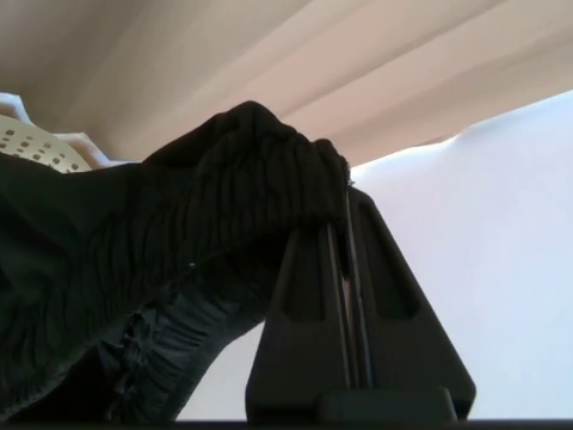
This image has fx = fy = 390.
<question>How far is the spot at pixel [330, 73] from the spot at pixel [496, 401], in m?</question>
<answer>0.686</answer>
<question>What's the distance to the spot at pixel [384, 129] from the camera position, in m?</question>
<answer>0.934</answer>
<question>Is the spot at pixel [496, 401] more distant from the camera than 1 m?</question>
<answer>No.</answer>
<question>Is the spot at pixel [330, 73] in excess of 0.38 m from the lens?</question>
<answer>Yes.</answer>
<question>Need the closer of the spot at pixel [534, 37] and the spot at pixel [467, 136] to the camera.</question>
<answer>spot at pixel [534, 37]</answer>
